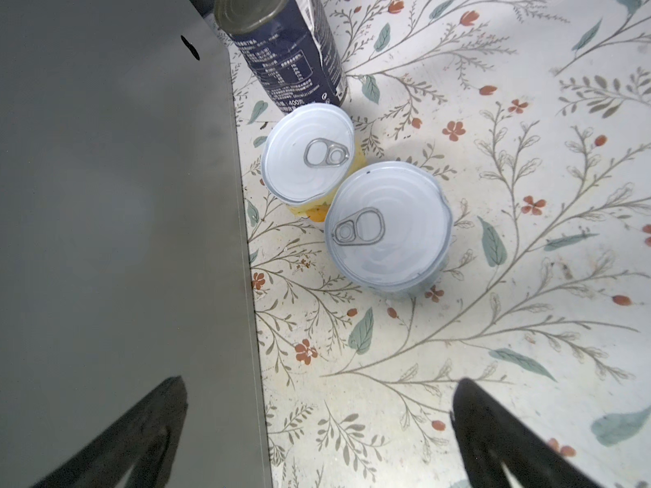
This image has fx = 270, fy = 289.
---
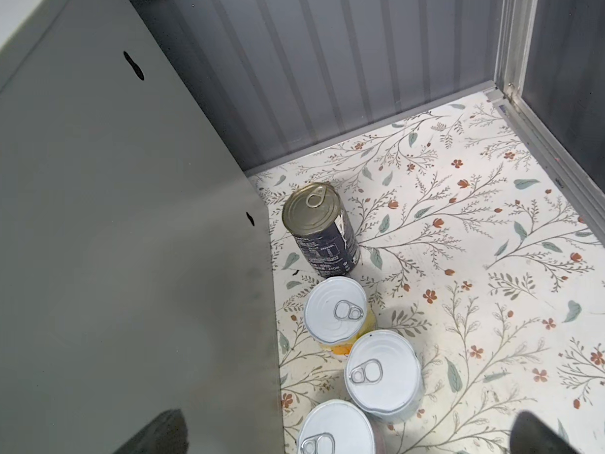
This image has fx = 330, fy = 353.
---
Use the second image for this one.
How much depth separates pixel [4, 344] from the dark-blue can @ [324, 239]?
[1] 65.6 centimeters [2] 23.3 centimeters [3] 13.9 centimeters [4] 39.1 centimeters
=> [2] 23.3 centimeters
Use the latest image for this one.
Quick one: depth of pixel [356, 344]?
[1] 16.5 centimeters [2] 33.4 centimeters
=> [2] 33.4 centimeters
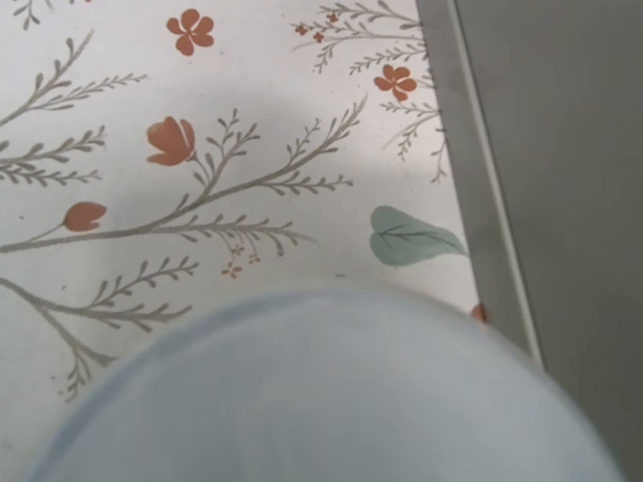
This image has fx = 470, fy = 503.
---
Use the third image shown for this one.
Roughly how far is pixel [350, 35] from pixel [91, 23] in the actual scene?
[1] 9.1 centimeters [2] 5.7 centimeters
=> [1] 9.1 centimeters
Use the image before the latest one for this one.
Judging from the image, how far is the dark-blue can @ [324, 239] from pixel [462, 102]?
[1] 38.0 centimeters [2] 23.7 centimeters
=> [1] 38.0 centimeters
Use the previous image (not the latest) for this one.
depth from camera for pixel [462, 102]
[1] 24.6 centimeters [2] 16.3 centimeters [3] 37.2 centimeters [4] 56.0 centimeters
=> [4] 56.0 centimeters
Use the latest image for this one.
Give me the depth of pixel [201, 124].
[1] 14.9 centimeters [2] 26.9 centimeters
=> [1] 14.9 centimeters
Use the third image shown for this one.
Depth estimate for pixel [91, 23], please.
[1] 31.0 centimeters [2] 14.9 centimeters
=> [2] 14.9 centimeters
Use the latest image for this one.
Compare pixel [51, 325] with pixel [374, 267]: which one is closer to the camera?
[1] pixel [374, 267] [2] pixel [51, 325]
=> [2] pixel [51, 325]
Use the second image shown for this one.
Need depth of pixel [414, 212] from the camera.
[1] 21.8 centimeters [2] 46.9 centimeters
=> [2] 46.9 centimeters
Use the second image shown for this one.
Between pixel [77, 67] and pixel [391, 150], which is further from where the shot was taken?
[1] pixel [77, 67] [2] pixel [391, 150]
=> [2] pixel [391, 150]
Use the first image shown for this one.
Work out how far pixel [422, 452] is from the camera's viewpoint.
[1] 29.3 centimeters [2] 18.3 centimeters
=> [2] 18.3 centimeters
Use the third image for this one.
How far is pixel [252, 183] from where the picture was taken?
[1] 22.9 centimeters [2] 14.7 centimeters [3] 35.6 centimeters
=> [2] 14.7 centimeters
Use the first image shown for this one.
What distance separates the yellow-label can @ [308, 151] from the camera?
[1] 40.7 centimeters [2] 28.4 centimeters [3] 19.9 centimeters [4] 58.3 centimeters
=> [3] 19.9 centimeters
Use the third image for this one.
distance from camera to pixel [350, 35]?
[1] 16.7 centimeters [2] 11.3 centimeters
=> [1] 16.7 centimeters
